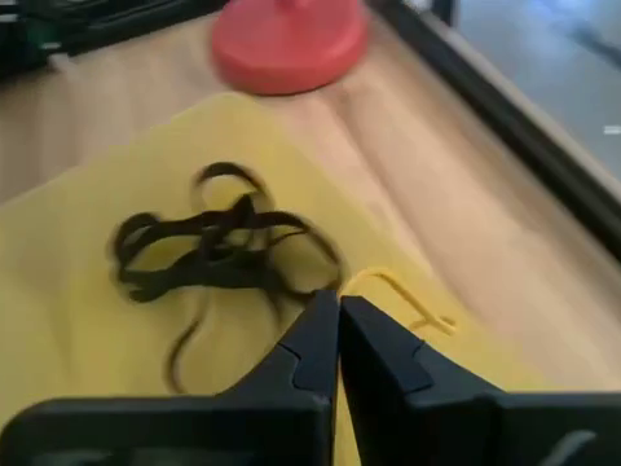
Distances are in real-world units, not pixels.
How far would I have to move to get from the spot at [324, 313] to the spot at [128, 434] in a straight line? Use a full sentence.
Between the spot at [324, 313] and the spot at [128, 434], the distance is 5.7 cm.
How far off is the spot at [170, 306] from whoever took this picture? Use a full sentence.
From where the picture was taken, the spot at [170, 306] is about 25.7 cm away.
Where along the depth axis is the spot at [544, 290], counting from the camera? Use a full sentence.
The depth of the spot at [544, 290] is 24.2 cm.
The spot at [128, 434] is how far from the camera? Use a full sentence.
The spot at [128, 434] sits 3.5 cm from the camera.
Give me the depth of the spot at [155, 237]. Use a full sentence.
Looking through the camera, the spot at [155, 237] is about 27.0 cm away.
